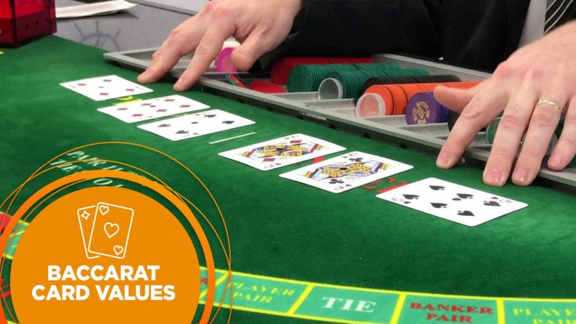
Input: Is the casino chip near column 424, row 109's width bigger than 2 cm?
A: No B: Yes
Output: B
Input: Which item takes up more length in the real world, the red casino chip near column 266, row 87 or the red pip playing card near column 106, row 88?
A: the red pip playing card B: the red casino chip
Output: A
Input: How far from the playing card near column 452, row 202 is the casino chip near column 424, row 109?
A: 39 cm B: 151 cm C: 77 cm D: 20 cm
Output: D
